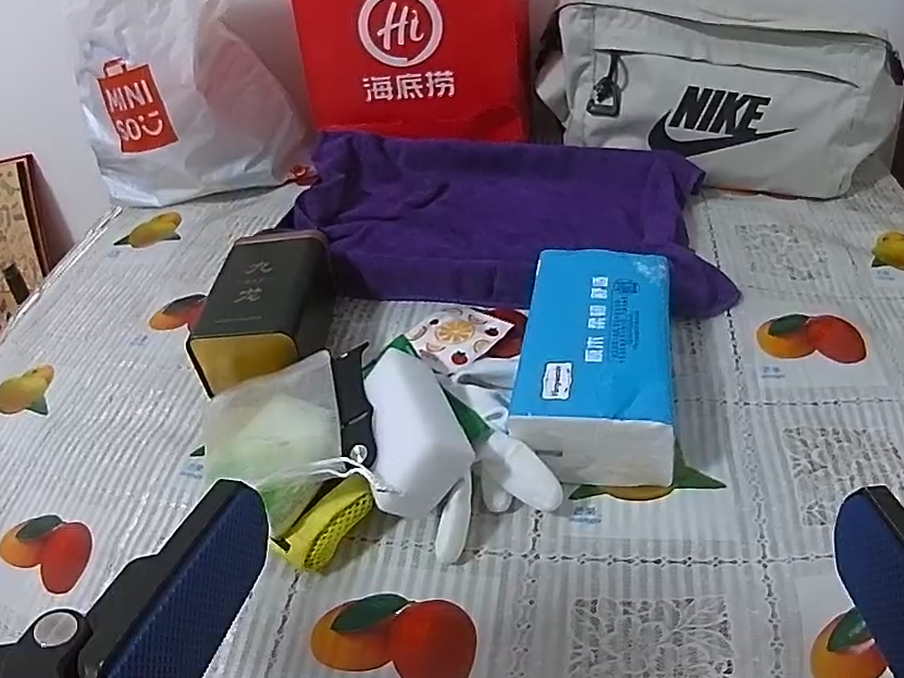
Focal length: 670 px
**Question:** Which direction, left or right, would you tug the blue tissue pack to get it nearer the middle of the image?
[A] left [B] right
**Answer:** A

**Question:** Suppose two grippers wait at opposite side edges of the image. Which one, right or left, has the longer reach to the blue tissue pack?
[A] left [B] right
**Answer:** A

